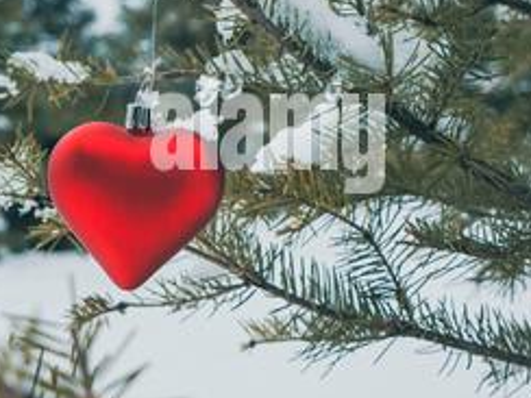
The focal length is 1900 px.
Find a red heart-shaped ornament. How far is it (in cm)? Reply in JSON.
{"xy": [133, 196], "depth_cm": 76.1}
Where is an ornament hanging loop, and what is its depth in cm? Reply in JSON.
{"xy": [146, 83], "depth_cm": 78.8}
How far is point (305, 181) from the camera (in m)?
0.803
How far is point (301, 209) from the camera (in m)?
0.817
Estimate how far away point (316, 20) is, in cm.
80.0
